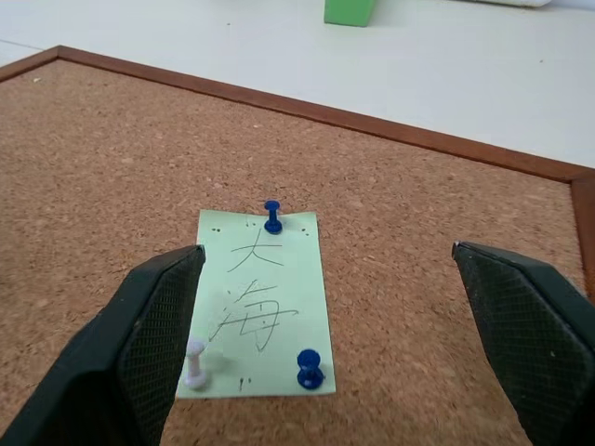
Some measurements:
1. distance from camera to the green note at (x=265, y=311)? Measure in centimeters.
12.7 centimeters
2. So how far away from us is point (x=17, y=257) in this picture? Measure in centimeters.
14.0 centimeters
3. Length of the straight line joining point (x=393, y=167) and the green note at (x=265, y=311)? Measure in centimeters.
10.7 centimeters
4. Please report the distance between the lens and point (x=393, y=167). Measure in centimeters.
19.0 centimeters
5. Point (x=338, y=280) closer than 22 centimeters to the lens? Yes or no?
Yes
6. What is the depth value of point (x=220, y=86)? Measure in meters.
0.247 meters
